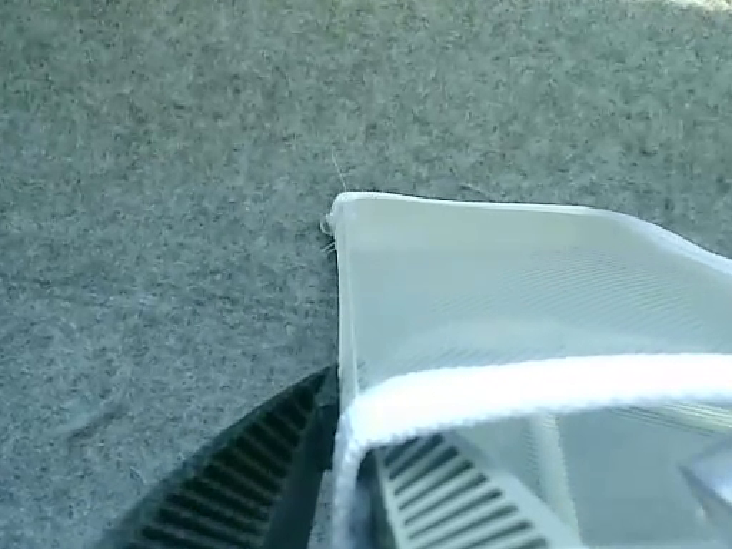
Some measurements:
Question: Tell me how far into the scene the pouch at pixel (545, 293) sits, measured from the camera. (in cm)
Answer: Roughly 27.6 cm.

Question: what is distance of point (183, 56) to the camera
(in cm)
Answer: 31.2 cm from the camera.

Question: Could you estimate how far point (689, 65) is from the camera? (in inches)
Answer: The camera is 12.3 in from point (689, 65).

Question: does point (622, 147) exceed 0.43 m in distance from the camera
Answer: No.

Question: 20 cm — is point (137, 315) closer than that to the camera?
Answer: No.

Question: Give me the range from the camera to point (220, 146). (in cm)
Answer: It's roughly 30.6 cm from the lens.

